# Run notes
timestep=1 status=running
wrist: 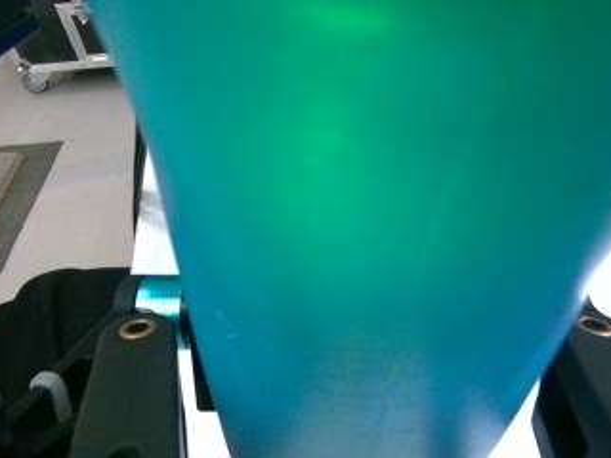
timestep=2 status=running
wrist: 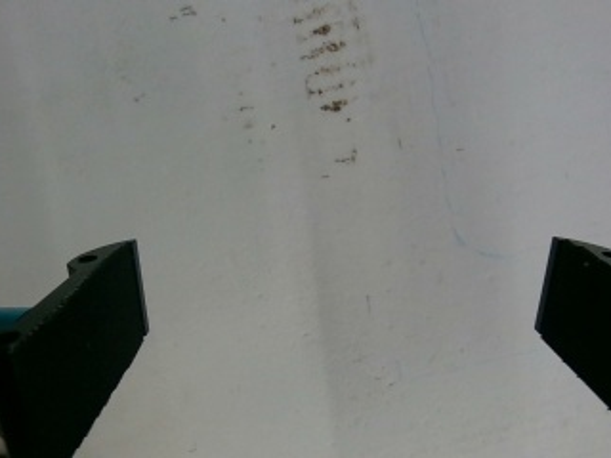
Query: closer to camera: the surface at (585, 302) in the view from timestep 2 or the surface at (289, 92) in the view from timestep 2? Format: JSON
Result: {"estimate": "surface at (585, 302) in the view from timestep 2"}
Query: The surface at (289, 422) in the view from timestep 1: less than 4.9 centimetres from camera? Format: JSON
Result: {"estimate": false}
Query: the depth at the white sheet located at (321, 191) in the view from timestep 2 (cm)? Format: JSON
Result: {"estimate_cm": 26.4}
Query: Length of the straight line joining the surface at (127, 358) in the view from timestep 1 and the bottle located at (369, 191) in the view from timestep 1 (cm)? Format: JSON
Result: {"estimate_cm": 4.8}
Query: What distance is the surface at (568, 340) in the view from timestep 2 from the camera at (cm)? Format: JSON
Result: {"estimate_cm": 9.0}
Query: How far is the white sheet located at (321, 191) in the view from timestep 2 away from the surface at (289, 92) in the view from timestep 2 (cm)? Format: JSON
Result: {"estimate_cm": 6.4}
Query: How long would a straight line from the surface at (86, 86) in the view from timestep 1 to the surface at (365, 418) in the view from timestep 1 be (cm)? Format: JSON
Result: {"estimate_cm": 197.2}
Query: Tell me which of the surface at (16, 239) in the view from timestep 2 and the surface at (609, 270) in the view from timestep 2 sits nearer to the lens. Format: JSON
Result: {"estimate": "surface at (609, 270) in the view from timestep 2"}
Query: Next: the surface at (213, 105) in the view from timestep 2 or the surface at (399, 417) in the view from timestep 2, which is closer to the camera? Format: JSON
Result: {"estimate": "surface at (213, 105) in the view from timestep 2"}
